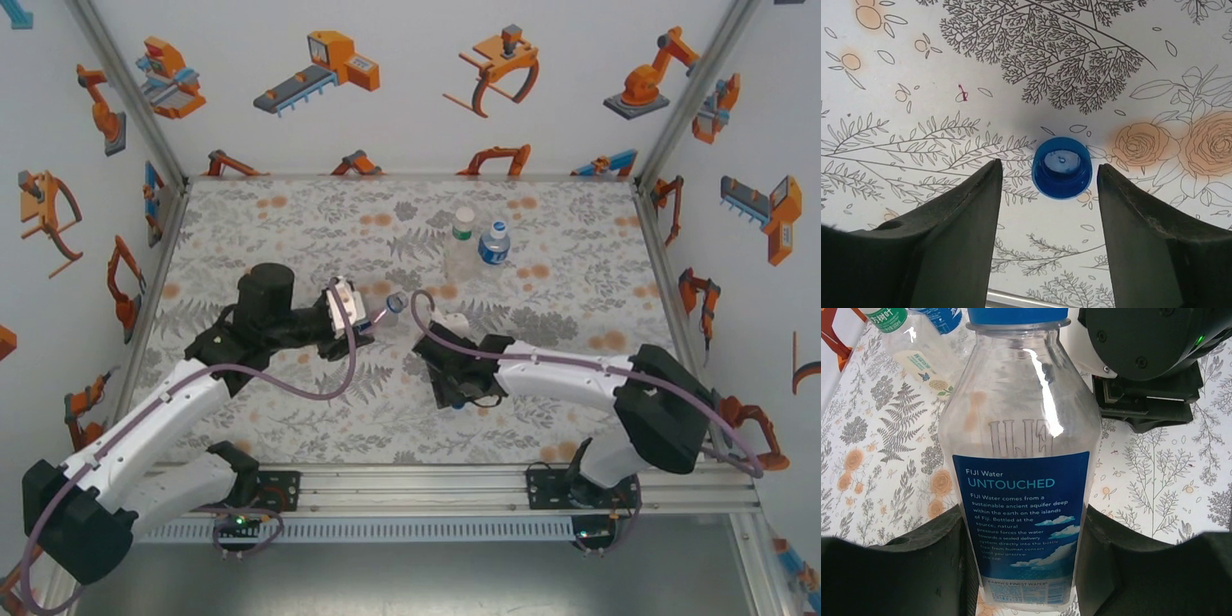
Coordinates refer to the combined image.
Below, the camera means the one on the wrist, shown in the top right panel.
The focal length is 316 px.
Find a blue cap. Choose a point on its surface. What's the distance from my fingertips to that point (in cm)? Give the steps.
Where the fingertips would meet: at (1049, 168), depth ≈ 14.9 cm
Blue cap: at (1062, 168), depth ≈ 16.7 cm
Forward = object depth − fingertip depth = 16.7 − 14.9 = 1.8 cm
Right of the fingertips ≈ 0.7 cm
Down from the fingertips ≈ 0.2 cm
Distance = √(forward² + right² + down²) = √(1.8² + 0.7² + 0.2²) = 1.9 cm
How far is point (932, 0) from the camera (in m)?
0.134
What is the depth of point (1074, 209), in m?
0.184
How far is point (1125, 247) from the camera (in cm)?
9.1
